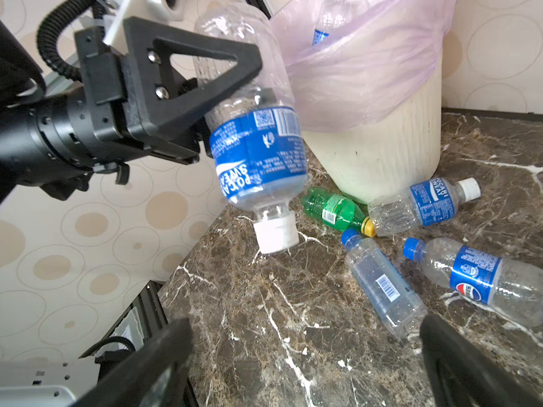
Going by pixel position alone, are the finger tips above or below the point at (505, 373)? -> above
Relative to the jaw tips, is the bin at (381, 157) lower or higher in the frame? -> higher
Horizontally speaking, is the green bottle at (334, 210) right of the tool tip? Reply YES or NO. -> YES
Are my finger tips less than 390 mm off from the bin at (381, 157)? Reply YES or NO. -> YES
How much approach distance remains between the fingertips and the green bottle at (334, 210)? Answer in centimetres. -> 30.8
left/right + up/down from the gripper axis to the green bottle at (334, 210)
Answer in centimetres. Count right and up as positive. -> 5.4, -13.1
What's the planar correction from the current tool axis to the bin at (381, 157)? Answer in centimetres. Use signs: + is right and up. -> 11.5, -2.5
